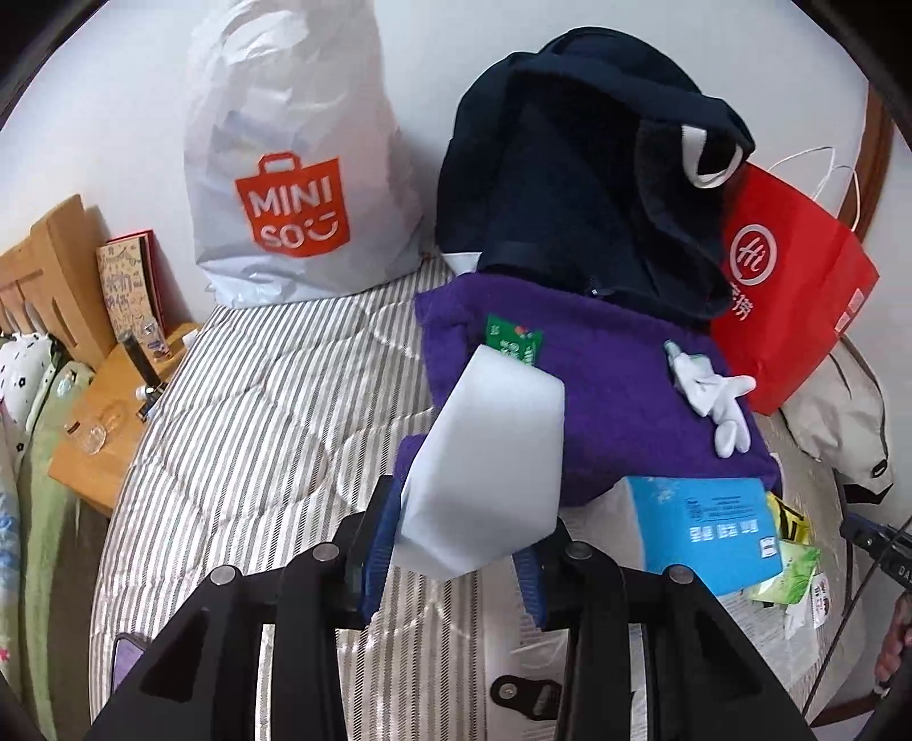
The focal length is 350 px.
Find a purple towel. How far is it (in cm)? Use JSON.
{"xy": [628, 423], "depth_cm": 28.5}
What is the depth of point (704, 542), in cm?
15.9
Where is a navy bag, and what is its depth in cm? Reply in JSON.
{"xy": [581, 155], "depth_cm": 29.8}
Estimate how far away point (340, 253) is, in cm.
28.6
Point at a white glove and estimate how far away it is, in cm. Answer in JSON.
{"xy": [711, 394], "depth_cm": 28.7}
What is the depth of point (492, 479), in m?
0.078
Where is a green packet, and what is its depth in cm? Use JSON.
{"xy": [511, 341], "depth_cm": 31.7}
